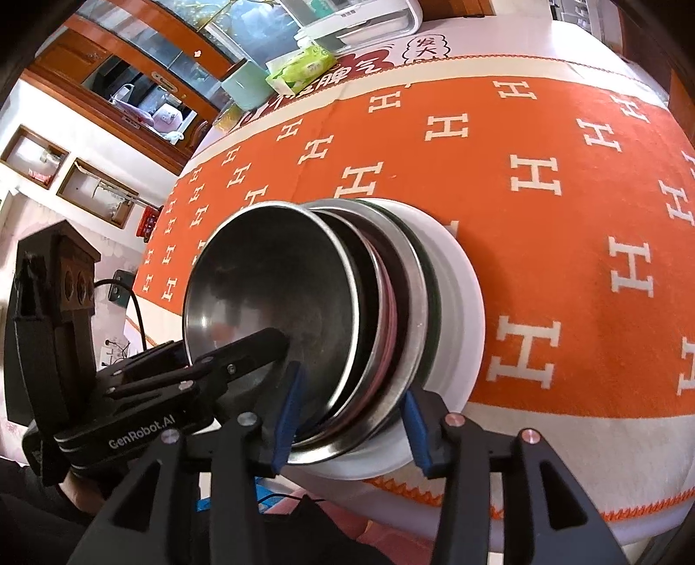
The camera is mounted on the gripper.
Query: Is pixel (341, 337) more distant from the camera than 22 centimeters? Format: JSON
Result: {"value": false}
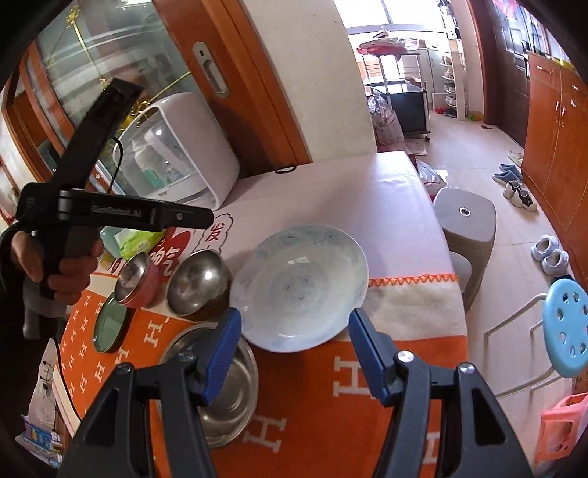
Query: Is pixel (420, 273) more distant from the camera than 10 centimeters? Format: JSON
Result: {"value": true}
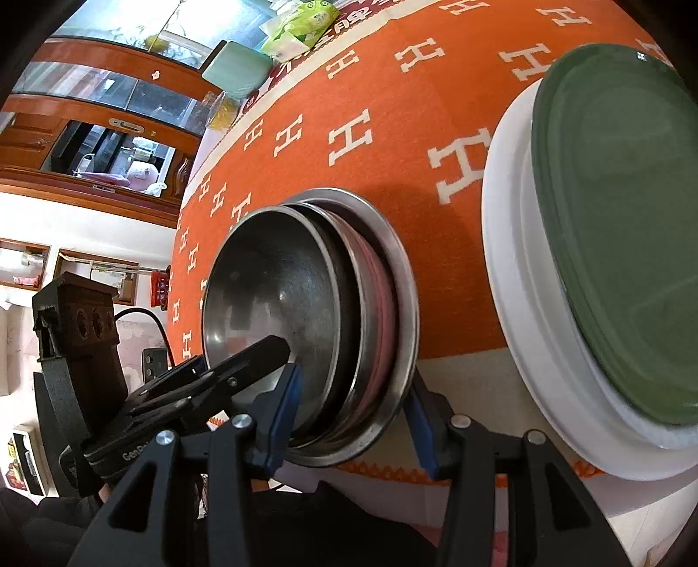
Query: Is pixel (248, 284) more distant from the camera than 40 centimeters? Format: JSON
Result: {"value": false}
